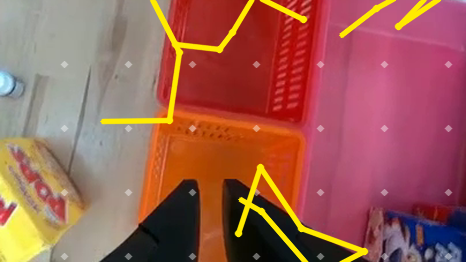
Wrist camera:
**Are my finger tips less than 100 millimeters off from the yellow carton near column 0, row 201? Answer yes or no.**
no

